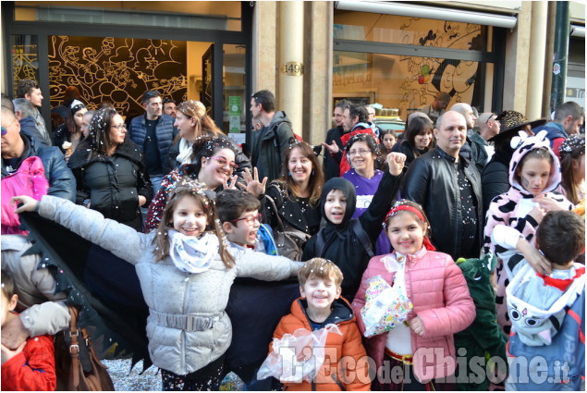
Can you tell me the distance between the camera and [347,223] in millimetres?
3578

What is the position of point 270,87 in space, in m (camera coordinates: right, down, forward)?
(-0.35, -1.63, 8.27)

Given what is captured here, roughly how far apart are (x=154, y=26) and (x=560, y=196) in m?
6.44

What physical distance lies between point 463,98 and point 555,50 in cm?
340

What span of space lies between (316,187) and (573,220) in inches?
73.3

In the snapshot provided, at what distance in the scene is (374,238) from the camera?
141 inches

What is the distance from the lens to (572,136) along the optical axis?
3822 mm

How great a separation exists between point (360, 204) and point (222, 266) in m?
1.44

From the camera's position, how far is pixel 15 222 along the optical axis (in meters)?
3.12

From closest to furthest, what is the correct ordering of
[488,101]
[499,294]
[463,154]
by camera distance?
[499,294]
[463,154]
[488,101]

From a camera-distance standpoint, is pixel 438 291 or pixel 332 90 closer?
pixel 438 291

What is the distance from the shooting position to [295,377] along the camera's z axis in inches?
117

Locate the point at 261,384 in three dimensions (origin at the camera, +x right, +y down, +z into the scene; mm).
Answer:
(-202, 1171, 3447)

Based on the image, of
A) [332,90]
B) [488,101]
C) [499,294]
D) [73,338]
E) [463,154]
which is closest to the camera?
[73,338]

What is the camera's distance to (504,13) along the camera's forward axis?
9938 millimetres

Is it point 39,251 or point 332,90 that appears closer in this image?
point 39,251

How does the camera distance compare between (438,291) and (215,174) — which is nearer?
(438,291)

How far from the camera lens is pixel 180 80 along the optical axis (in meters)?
8.71

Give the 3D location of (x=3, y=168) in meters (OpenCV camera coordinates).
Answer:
(-1.84, -0.18, 3.51)

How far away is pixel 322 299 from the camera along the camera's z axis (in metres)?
3.05

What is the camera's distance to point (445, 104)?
1029 centimetres

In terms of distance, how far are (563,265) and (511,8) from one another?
828cm

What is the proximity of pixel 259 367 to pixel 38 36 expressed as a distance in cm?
626
